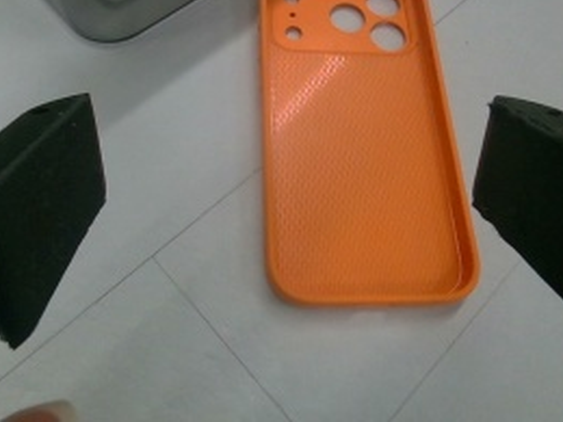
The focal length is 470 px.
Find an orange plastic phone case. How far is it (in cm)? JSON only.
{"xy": [371, 234], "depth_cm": 17.5}
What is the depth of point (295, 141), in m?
0.188
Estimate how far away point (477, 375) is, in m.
0.158
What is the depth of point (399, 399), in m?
0.153
